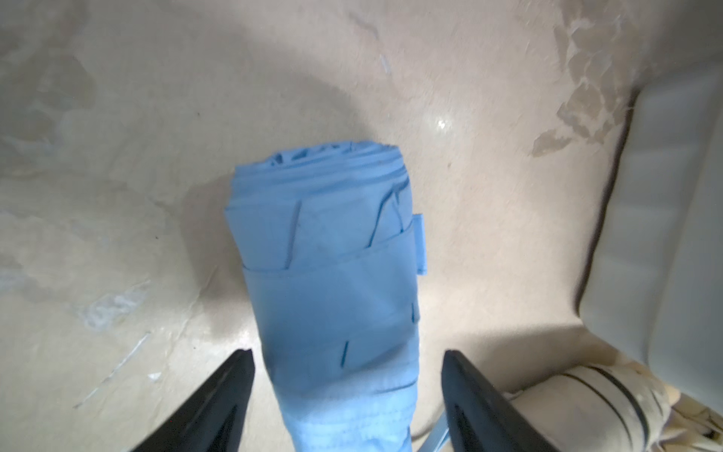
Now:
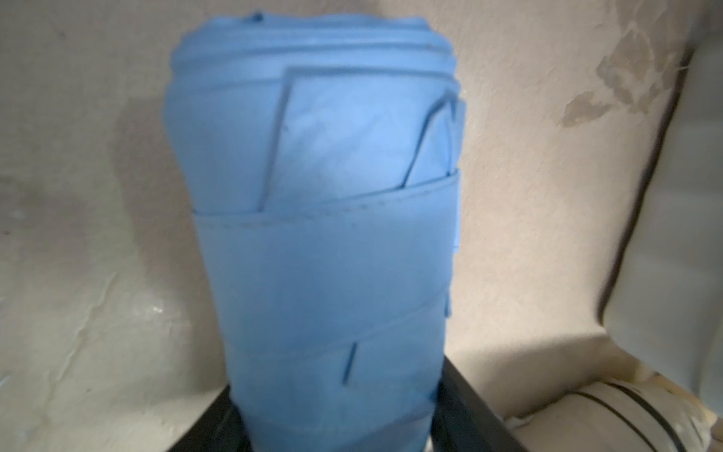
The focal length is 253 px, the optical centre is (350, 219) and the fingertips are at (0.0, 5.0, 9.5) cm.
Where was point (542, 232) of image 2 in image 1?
[521, 238]
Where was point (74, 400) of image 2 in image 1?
[185, 354]
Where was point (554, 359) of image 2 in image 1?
[539, 344]
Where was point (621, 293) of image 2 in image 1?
[592, 289]
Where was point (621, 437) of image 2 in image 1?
[588, 400]
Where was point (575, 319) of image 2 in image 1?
[555, 311]
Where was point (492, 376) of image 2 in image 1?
[486, 356]
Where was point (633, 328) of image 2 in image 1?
[600, 316]
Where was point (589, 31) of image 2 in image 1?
[548, 86]
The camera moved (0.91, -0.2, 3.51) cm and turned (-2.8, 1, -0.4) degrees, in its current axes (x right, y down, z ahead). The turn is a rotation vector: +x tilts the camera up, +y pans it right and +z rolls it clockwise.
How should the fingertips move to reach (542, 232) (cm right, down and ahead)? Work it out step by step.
Match in image 1: (521, 238)
Lens distortion: small
With the camera's turn undone = (521, 238) rotated by (2.8, -1, 0.4) degrees = (514, 227)
Shift in x = 514 − 542 = -28 px
Pixels from centre = 514 − 350 = 164 px
Depth = (focal length × move right − pixels from centre × move ahead) ÷ shift = (253 × 0.91 − 164 × 3.51) ÷ (-28) = (230.23 − 575.64) ÷ (-28) = -345.41 ÷ (-28) = 12.3 cm
Right of the camera = (x − centre x) × depth ÷ focal length = (542 − 350) × 12.3 ÷ 253 = 9.3 cm
Down from the camera = (y − centre y) × depth ÷ focal length = (232 − 219) × 12.3 ÷ 253 = 0.6 cm
From the fingertips = (right, down, depth) − fingertips = (9.3, 0.6, 12.3) − (0.0, 5.0, 9.5) = (9.3, -4.4, 2.8) cm
Between the fingers? no
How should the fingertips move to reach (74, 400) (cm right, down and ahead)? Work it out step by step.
Match in image 1: (185, 354)
Lens distortion: small
With the camera's turn undone = (185, 354) rotated by (2.8, -1, 0.4) degrees = (182, 339)
Shift in x = 182 − 74 = 108 px
Pixels from centre = 182 − 350 = -168 px
Depth = (focal length × move right − pixels from centre × move ahead) ÷ shift = (253 × 0.91 − (-168) × 3.51) ÷ 108 = (230.23 − (-589.68)) ÷ 108 = 819.91 ÷ 108 = 7.6 cm
Right of the camera ≈ -8.3 cm
Down from the camera ≈ 5.1 cm
From the fingertips = (right, down, depth) − fingertips = (-8.3, 5.1, 7.6) − (0.0, 5.0, 9.5) = (-8.3, 0.1, -1.9) cm
Between the fingers? no
